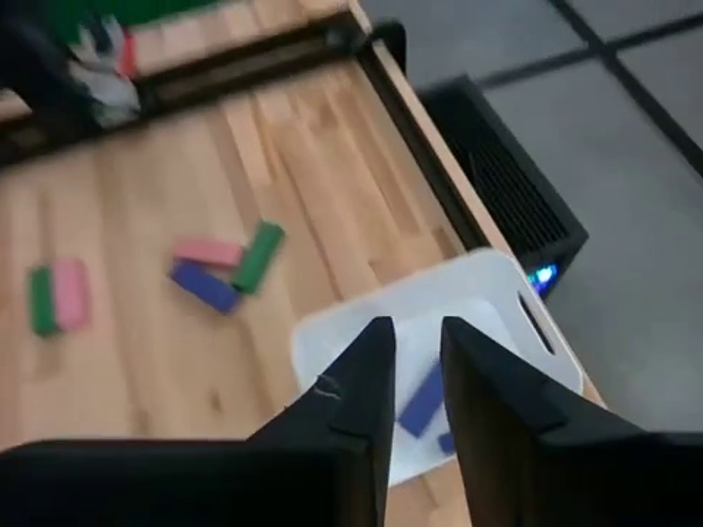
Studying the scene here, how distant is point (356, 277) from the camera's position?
1.579ft

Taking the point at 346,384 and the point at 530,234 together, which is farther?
the point at 530,234

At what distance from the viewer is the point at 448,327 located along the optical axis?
9.9cm

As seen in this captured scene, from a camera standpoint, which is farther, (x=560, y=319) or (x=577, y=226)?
(x=560, y=319)

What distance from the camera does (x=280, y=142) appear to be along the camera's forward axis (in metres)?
0.572

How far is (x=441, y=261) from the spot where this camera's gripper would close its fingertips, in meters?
0.378

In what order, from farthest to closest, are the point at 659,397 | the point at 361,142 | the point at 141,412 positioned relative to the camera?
1. the point at 659,397
2. the point at 361,142
3. the point at 141,412

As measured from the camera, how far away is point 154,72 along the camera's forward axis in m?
0.621

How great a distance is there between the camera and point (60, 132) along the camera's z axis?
1.934 feet

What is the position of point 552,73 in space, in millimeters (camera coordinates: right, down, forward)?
(741, -697, 1696)

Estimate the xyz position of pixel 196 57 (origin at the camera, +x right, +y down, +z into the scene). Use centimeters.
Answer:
(-20.2, -27.0, 63.3)

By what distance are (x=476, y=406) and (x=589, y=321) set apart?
135.9 centimetres

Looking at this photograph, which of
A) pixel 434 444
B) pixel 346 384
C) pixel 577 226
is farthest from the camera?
pixel 577 226

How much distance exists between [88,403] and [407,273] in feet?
1.055

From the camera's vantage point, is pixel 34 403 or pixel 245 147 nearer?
pixel 34 403

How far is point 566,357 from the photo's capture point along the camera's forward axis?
34.9cm

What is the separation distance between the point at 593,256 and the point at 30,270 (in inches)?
53.06

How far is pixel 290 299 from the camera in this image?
478mm

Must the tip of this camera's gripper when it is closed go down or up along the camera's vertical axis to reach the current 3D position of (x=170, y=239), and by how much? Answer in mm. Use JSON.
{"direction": "up", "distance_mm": 44}

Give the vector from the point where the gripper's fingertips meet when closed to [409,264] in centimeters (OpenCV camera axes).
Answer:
(4.2, -1.7, 37.3)

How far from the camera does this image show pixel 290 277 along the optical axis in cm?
48.9

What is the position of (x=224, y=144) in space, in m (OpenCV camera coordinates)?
(-0.151, -0.143, 0.579)

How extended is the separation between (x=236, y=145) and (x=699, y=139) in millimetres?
1624

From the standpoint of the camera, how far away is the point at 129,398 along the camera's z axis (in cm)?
44.9

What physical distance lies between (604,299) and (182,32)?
1.209m

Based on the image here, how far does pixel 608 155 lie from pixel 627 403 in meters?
0.803

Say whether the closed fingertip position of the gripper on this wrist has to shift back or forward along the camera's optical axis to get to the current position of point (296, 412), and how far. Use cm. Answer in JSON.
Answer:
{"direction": "back", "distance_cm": 4.3}
